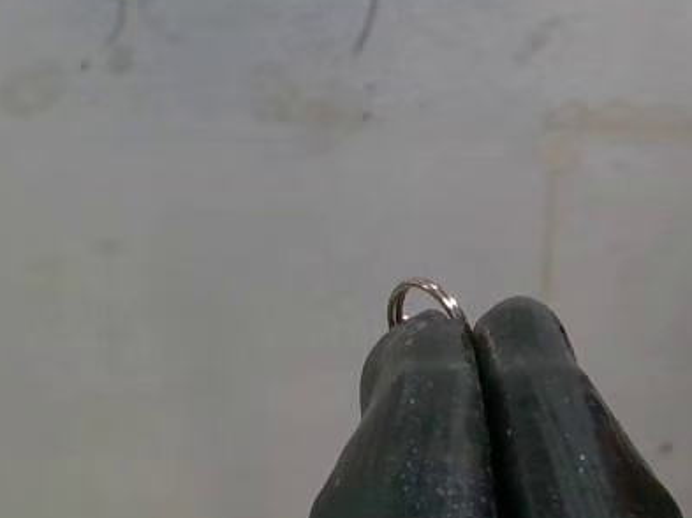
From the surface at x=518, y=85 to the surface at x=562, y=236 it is 148 mm.
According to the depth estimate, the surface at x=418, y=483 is 58 mm from the camera.
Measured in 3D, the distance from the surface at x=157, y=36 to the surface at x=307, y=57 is 151 mm.
